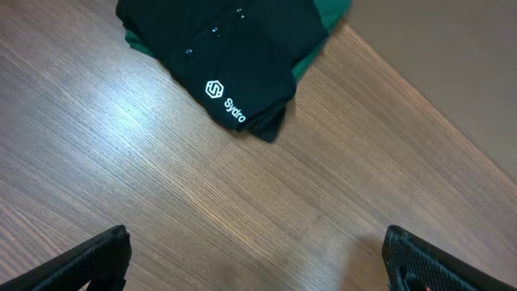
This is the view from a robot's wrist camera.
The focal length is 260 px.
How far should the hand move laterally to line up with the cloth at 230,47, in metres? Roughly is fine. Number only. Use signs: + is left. 0.04
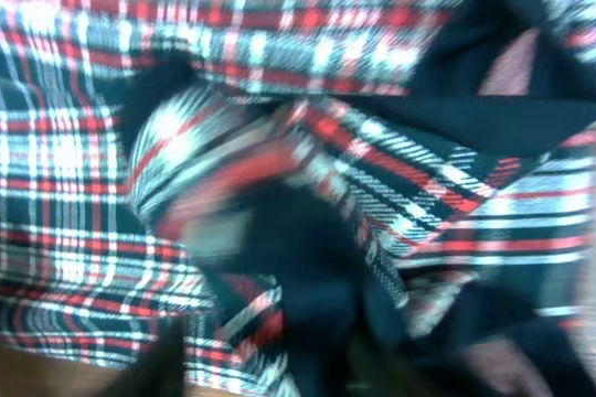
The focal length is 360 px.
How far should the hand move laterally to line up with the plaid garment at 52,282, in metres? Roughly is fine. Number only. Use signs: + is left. 0.15
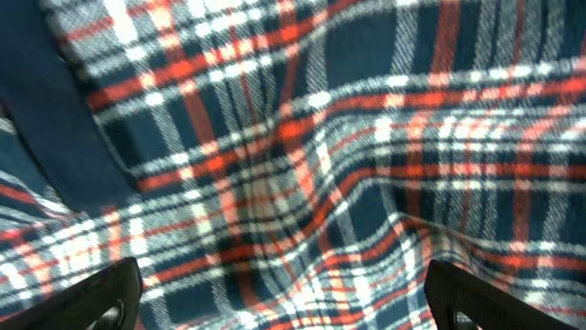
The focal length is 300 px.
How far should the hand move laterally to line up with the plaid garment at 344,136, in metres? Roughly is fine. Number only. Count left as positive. -0.02
